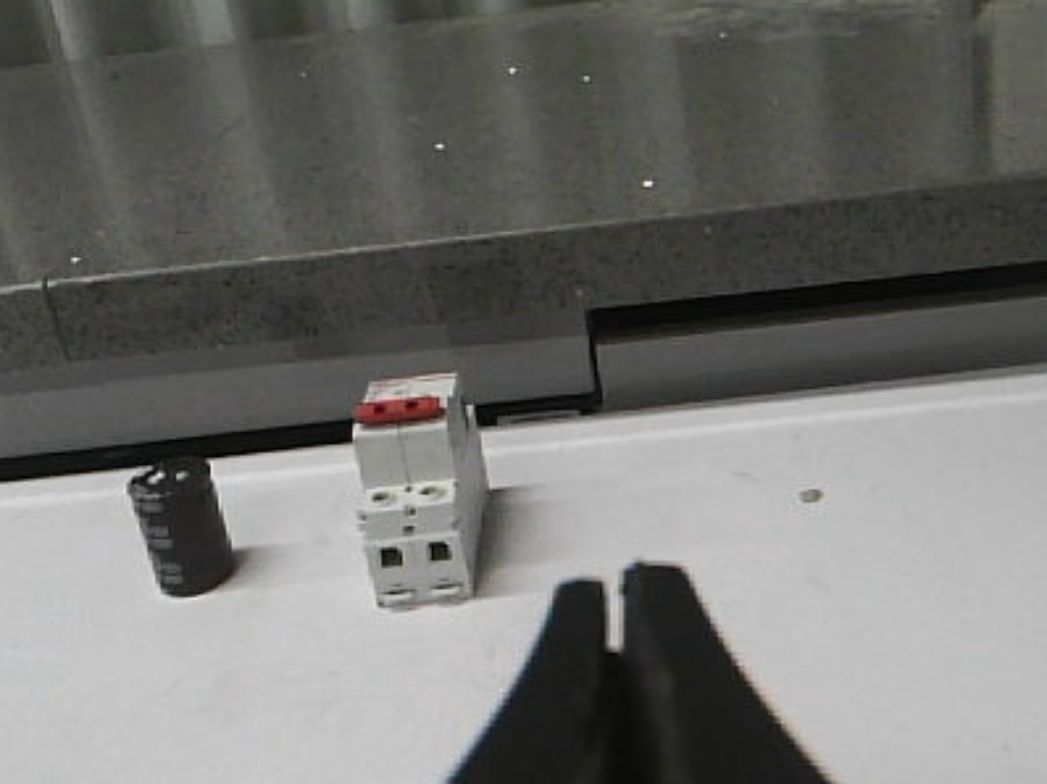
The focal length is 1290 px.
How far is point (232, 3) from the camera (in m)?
1.100
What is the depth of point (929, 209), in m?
0.546
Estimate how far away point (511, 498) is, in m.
0.539
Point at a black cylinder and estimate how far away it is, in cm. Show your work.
Pixel: (177, 506)
Edges: (163, 461), (200, 592)
Apparent span = sqrt((200 - 163)^2 + (592 - 461)^2) = 136 px
True span: about 5.3 cm
Distance from the camera = focal length * true span / apparent span = 1290 * 5.3 / 136 = 50.3 cm
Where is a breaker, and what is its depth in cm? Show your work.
Pixel: (416, 427)
Edges: (415, 378), (430, 604)
Apparent span = sqrt((430 - 415)^2 + (604 - 378)^2) = 226 px
True span: about 8.3 cm
Distance from the camera = focal length * true span / apparent span = 1290 * 8.3 / 226 = 47.4 cm
